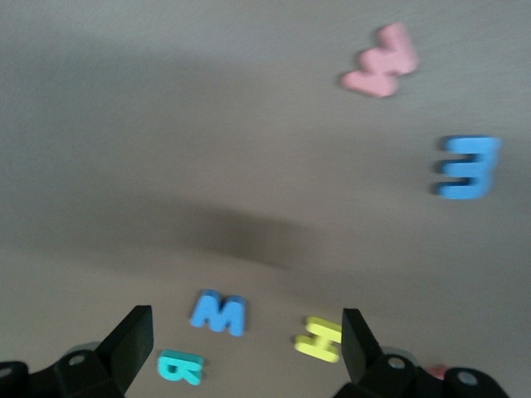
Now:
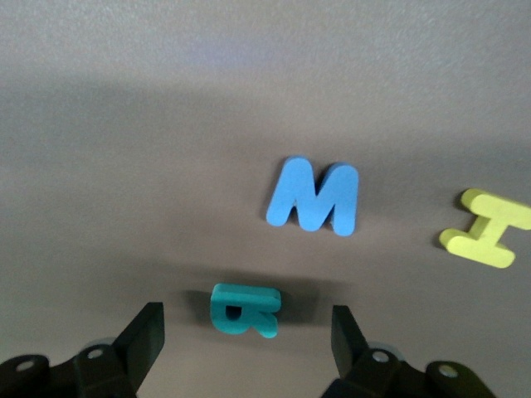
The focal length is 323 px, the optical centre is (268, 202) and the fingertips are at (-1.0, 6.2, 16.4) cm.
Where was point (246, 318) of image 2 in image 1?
[180, 373]
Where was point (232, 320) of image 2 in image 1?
[172, 372]
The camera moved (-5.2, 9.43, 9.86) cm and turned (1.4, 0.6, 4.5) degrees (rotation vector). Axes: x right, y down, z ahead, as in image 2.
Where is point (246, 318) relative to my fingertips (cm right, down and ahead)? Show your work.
Match in image 1: (180, 373)
Lens distortion: small
Without the rotation = (180, 373) rotated by (-1.4, -0.6, -4.5) degrees = (189, 390)
Shift in y = 390 - 318 = 72 px
Pixels from centre = 390 - 202 = 188 px
Depth = (focal length * move down - pixels from centre * move ahead) / shift = (323 * 9.43 - 188 * 9.86) / 72 = (3045.89 - 1853.68) / 72 = 1192.21 / 72 = 16.6 cm
Right of the camera = (x - centre x) * depth / focal length = (246 - 268) * 16.6 / 323 = -1.1 cm
Down from the camera = (y - centre y) * depth / focal length = (318 - 202) * 16.6 / 323 = 6.0 cm
From the fingertips = (right, down, depth) - fingertips = (-1.1, 6.0, 16.6) - (-1.0, 6.2, 16.4) = (-0.1, -0.2, 0.2) cm
Between the fingers? yes
